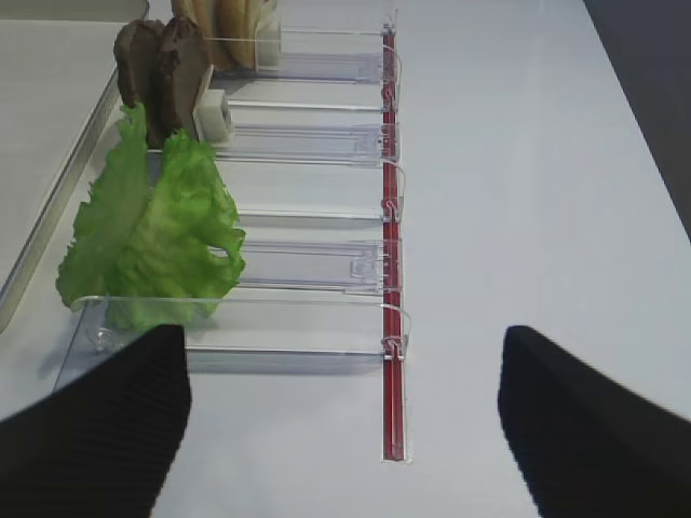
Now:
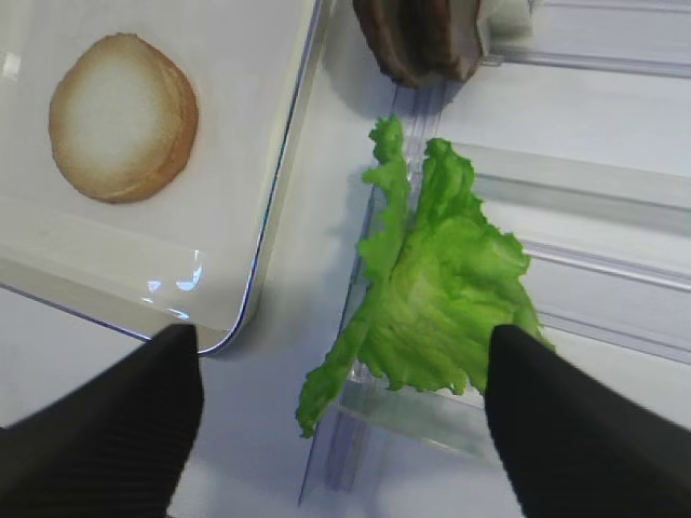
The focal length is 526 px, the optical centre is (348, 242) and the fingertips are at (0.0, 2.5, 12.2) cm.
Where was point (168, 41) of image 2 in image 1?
out of view
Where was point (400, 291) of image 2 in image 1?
[142, 223]
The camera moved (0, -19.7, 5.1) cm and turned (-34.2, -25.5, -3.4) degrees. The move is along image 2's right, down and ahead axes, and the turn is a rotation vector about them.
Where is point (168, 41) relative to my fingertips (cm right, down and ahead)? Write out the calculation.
In image 1: out of view, so can't triangulate
Estimated depth ≈ 30.9 cm
Right of the camera = (x − centre x) × depth ÷ focal length = (168 − 348) × 30.9 ÷ 526 = -10.6 cm
Down from the camera = (y − centre y) × depth ÷ focal length = (41 − 242) × 30.9 ÷ 526 = -11.8 cm
Offset = (right, down, depth) − fingertips = (-10.6, -11.8, 30.9) − (0.0, 2.5, 12.2) = (-10.6, -14.3, 18.7) cm
If I closed now, would that point be between the fingertips? no
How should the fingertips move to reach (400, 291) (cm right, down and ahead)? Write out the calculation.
In image 1: (142, 223)
Lens distortion: small
Without the rotation = (142, 223) rotated by (34.2, 25.5, 3.4) degrees = (387, -141)
Parallax in y = -141 − 291 = -432 px
Pixels from centre = -141 − 242 = -383 px
Depth = (focal length × move down − pixels from centre × move ahead) ÷ parallax = (526 × (-19.7) − (-383) × 5.1) ÷ (-432) = (-10362.2 − (-1953.3)) ÷ (-432) = -8408.9 ÷ (-432) = 19.5 cm
Right of the camera = (x − centre x) × depth ÷ focal length = (400 − 348) × 19.5 ÷ 526 = 1.9 cm
Down from the camera = (y − centre y) × depth ÷ focal length = (291 − 242) × 19.5 ÷ 526 = 1.8 cm
Offset = (right, down, depth) − fingertips = (1.9, 1.8, 19.5) − (0.0, 2.5, 12.2) = (1.9, -0.7, 7.3) cm
If I closed now, would that point be between the fingertips? no
